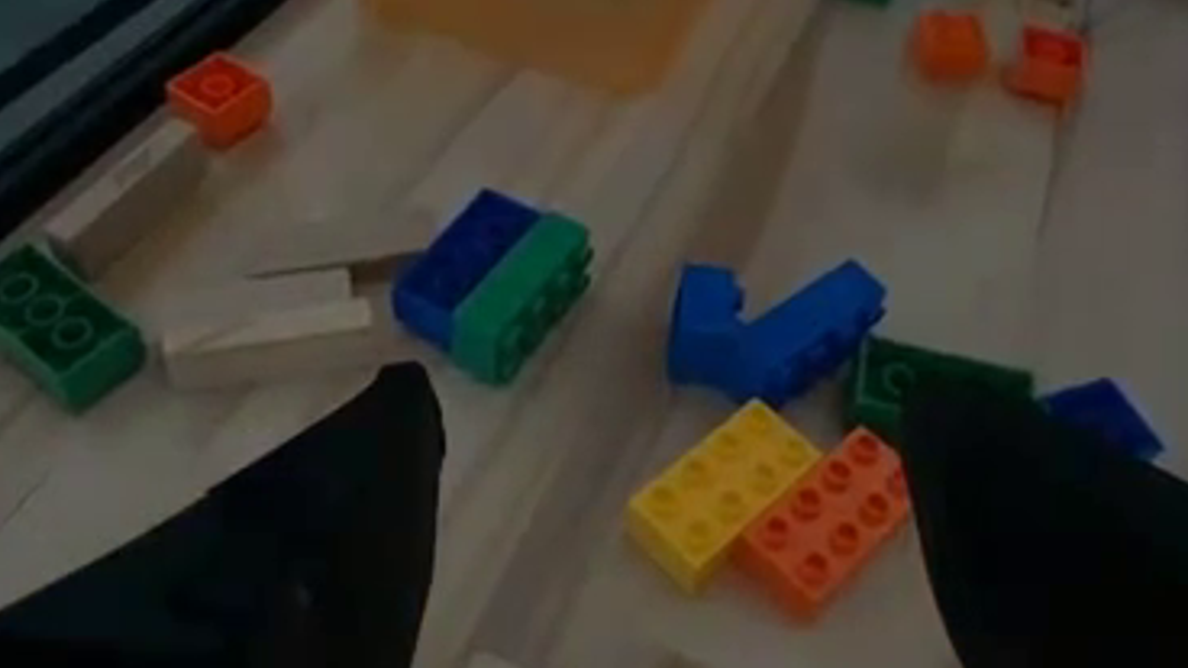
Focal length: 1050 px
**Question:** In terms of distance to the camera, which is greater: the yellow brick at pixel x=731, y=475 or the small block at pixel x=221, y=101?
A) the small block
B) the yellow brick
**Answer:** A

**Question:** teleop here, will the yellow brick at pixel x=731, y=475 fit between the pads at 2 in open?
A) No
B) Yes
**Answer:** B

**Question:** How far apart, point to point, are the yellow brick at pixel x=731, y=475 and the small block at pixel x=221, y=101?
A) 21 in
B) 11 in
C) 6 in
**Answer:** B

